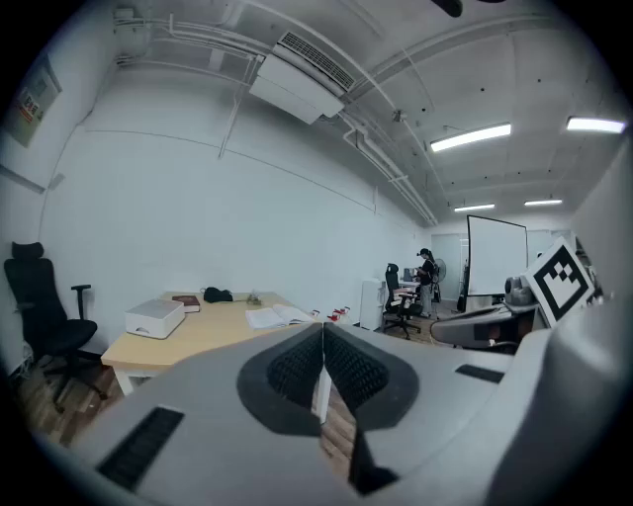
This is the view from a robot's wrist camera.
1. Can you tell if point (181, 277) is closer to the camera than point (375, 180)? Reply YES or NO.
YES.
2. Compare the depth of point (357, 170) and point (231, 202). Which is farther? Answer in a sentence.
Seen from the camera, of point (357, 170) and point (231, 202) the further one is point (357, 170).
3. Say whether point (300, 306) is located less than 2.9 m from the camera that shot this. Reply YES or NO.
YES.
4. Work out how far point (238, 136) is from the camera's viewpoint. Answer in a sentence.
The picture puts point (238, 136) at a depth of 1.24 m.
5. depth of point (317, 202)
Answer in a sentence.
Point (317, 202) sits 1.90 m from the camera.
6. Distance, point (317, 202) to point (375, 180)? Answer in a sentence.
The straight-line distance between point (317, 202) and point (375, 180) is 1.74 m.
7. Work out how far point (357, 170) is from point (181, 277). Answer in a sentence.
As the crow flies, point (357, 170) to point (181, 277) is 2.93 m.
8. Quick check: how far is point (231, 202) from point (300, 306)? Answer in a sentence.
The 3D distance between point (231, 202) and point (300, 306) comes to 1.34 m.
